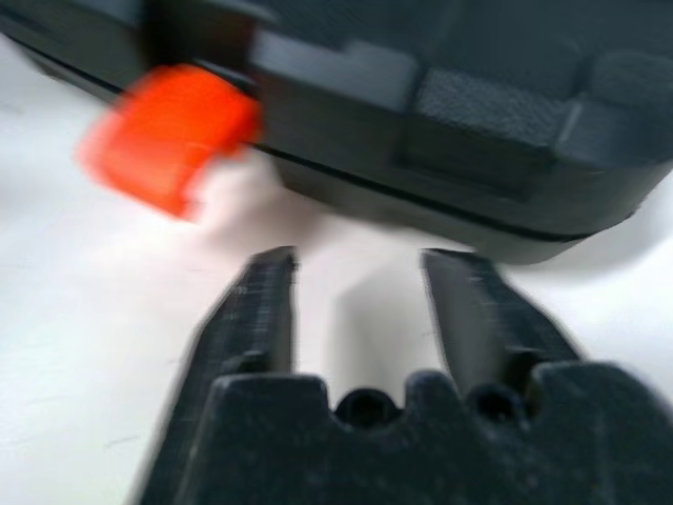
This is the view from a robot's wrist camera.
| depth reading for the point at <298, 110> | 4.0 in |
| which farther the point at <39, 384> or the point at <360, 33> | The point at <39, 384> |
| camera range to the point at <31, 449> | 4.2 in |
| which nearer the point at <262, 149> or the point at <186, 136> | The point at <186, 136> |
